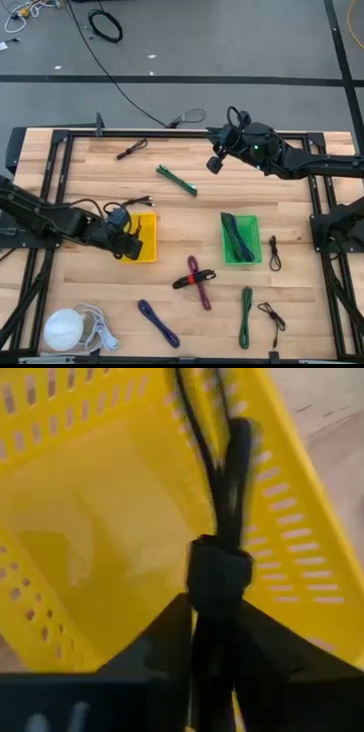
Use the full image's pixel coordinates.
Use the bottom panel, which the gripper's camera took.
<question>please estimate depth for the yellow basket at (35, 499)</question>
<answer>13.0 cm or so.</answer>
<question>From what the wrist cam shows, up or down to be dead-on the yellow basket at (35, 499)?</question>
<answer>Up from the camera's view.</answer>
<question>I need to line up with the yellow basket at (35, 499). How far sideways?</question>
<answer>Estimate: 6.8 cm left.</answer>
